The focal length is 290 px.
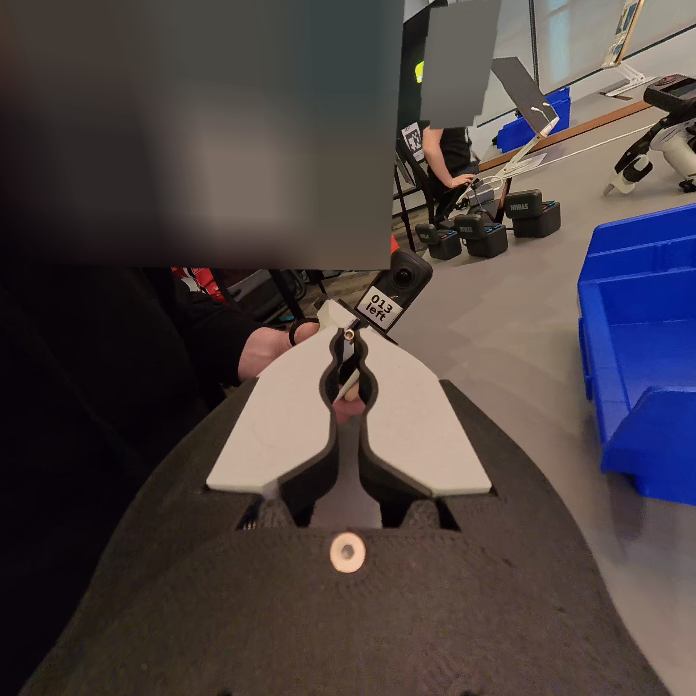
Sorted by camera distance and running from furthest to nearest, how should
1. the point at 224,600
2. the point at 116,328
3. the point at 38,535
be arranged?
the point at 116,328 → the point at 38,535 → the point at 224,600

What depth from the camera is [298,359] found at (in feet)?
0.34

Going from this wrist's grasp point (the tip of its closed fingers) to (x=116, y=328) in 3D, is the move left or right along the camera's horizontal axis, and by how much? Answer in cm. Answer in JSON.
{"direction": "left", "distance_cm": 19.1}

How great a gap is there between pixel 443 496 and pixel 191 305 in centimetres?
38.4

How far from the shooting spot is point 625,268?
10.49 inches

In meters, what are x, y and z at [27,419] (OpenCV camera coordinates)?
(-0.198, 0.044, 0.181)

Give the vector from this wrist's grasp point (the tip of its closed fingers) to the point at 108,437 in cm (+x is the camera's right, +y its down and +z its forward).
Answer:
(-17.9, 7.4, 7.3)

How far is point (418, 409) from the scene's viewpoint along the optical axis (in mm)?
84

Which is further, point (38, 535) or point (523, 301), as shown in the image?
point (523, 301)

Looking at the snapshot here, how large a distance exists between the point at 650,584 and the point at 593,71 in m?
5.22

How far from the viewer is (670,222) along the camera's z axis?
0.780 ft

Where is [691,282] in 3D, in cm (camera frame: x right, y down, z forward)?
(29.2, -5.5, 24.8)

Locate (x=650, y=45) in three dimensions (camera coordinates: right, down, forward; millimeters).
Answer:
(3139, -3139, 3027)

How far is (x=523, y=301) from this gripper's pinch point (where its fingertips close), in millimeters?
353

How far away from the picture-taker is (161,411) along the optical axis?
0.882 feet

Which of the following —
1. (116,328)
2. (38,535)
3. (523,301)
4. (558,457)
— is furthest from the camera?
(523,301)

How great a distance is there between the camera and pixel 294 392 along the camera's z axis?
90 millimetres

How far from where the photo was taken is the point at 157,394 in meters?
0.27

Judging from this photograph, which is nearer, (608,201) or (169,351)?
(169,351)

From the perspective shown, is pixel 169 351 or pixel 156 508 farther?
pixel 169 351

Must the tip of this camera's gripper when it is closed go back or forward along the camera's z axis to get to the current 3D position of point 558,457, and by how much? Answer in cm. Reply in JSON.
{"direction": "forward", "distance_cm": 7.0}

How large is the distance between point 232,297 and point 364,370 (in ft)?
5.34

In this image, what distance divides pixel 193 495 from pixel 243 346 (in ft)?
0.98

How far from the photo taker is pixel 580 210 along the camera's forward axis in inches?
23.53

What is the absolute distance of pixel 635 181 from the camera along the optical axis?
0.54 metres

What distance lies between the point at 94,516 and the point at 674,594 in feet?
1.11

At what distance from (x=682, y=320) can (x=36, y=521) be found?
51.2 cm
